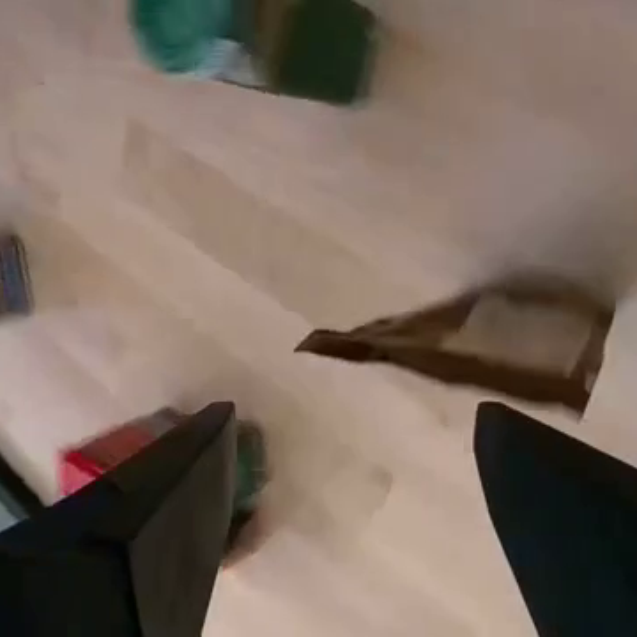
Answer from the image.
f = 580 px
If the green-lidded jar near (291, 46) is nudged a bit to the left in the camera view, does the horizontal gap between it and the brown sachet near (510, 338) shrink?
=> no
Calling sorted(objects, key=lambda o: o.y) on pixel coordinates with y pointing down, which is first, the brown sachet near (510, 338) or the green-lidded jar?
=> the green-lidded jar
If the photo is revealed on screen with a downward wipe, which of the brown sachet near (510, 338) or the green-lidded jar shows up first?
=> the green-lidded jar
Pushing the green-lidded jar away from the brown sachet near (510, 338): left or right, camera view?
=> left
